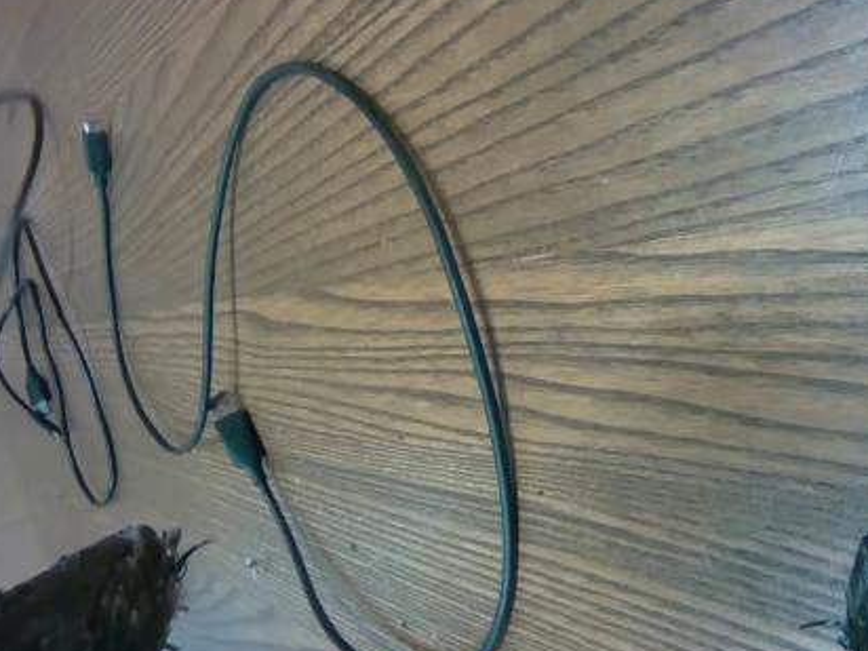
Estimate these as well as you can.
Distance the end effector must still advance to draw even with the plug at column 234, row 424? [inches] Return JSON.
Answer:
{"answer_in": 7.9}
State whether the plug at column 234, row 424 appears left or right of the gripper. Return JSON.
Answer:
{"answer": "left"}
